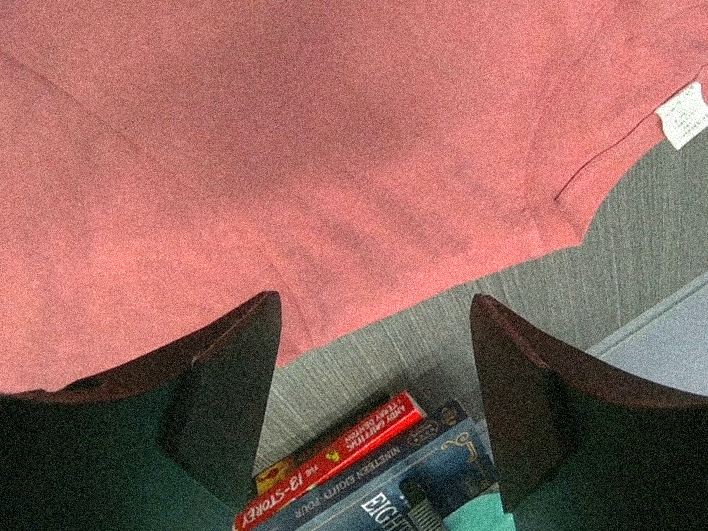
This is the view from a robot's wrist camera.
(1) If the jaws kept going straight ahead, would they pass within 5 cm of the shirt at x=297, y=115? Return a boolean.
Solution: True
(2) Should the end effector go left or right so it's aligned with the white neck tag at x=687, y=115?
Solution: Right
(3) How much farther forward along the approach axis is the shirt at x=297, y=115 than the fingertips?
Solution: 7.4 cm
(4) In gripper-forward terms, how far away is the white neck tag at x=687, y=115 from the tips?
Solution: 13.3 cm
